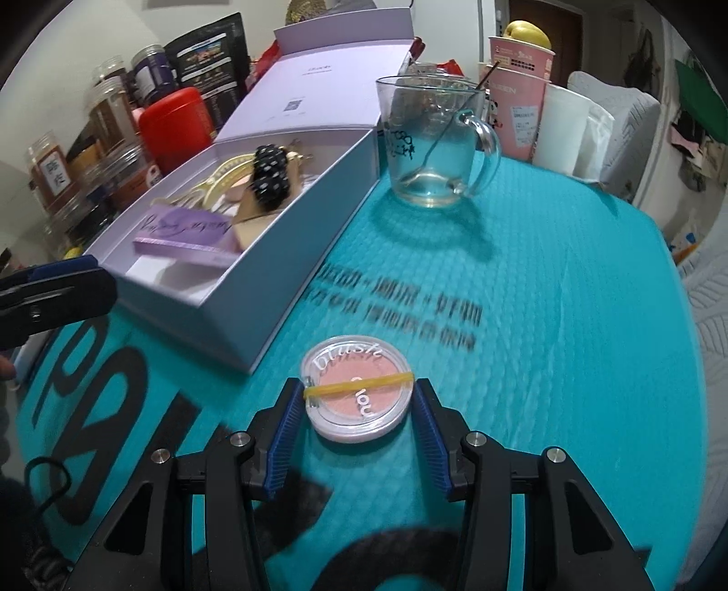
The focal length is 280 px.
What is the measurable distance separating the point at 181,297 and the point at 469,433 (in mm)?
125

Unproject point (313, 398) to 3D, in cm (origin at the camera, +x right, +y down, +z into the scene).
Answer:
(-1.9, 3.7, 11.3)

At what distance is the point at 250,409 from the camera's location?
0.431 ft

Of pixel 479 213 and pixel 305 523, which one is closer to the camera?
pixel 305 523

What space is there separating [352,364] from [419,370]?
3.6 cm

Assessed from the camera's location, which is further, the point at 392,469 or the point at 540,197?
the point at 540,197

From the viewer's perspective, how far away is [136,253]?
154 millimetres

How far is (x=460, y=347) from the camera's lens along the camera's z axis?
14.2 centimetres

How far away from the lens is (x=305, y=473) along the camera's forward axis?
11.0 cm

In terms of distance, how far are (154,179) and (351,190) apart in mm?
273

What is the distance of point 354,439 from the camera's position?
0.332 feet

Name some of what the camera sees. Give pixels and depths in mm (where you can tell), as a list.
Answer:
- glass mug (432, 141)
- round pink blush compact (357, 389): 114 mm

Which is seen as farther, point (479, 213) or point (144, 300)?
point (479, 213)

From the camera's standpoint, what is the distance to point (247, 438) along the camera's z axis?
74mm

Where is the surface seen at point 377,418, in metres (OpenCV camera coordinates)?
(0.008, 0.043, 0.105)

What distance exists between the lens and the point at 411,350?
0.473ft

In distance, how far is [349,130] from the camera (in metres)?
0.226

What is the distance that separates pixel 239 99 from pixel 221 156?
0.135 m
